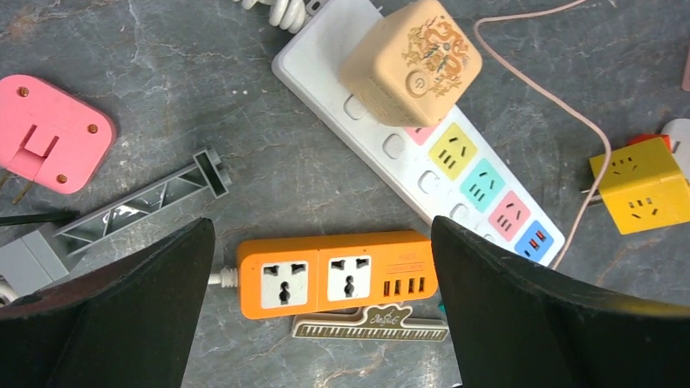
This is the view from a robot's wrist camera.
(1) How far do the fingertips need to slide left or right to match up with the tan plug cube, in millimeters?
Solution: 50 right
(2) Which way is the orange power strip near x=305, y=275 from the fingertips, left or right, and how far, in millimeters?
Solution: 12 left
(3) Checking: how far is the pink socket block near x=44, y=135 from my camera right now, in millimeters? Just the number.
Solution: 221
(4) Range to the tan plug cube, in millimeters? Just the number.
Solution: 207
